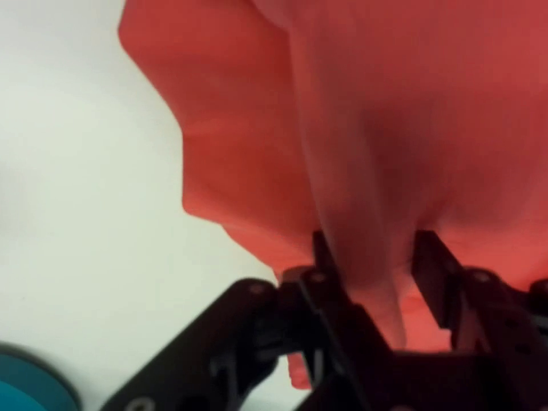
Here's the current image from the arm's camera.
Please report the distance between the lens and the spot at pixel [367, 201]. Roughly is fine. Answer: About 16 cm from the camera.
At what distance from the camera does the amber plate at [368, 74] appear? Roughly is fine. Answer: I can't see the amber plate here.
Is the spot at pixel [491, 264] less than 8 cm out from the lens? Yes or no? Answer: No.
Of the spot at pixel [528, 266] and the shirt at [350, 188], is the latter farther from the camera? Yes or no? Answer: No.
